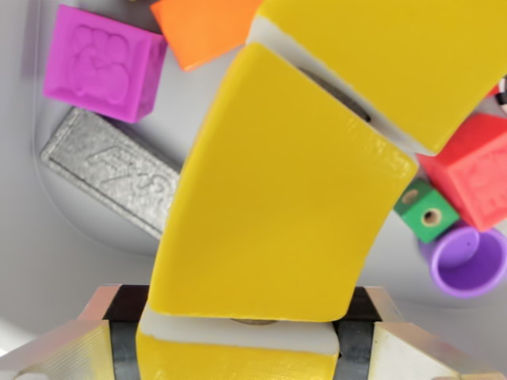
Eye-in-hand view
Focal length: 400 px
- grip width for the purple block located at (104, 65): 2.6 in
